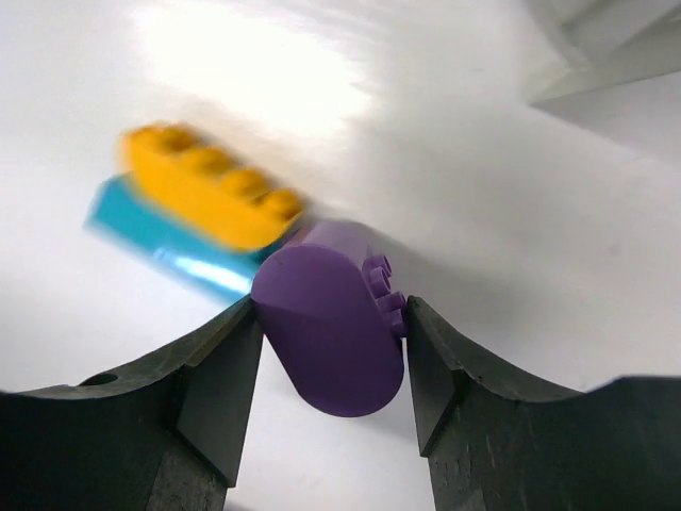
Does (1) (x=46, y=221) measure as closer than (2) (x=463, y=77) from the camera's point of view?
No

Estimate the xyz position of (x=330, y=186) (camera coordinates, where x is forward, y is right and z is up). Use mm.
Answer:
(165, -8, 26)

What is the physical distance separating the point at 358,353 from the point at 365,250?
0.035 metres

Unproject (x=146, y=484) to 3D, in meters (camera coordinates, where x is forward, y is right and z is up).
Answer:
(0.069, -0.034, -0.039)

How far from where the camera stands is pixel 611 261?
16.4cm

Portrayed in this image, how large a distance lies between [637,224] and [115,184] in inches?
7.62

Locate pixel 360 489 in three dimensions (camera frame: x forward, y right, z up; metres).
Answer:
(0.207, 0.005, -0.118)

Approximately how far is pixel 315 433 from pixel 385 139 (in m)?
0.139

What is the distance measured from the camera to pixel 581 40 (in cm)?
14.3

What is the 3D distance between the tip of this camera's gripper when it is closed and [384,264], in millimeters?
23

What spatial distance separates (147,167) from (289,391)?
0.377 ft

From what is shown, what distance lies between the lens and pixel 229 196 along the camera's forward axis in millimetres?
139

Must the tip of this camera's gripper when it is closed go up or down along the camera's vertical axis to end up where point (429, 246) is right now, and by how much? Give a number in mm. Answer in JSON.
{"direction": "up", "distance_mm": 21}

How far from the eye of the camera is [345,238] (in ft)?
0.468

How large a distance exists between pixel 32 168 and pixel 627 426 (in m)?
0.215

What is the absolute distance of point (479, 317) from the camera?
0.175 meters

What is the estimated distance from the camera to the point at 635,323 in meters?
0.170

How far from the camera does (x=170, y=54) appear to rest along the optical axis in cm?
15.6

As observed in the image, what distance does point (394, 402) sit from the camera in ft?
0.625

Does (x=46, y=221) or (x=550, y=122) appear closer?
(x=550, y=122)

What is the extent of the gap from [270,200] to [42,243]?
0.117 meters

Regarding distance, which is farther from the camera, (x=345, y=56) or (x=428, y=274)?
(x=428, y=274)

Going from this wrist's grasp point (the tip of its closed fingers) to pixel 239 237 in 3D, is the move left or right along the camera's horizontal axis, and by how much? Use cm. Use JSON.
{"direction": "left", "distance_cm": 3.2}

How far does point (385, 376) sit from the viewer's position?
137mm

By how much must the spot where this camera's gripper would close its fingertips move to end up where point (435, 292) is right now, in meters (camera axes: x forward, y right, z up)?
(0.025, 0.041, 0.003)
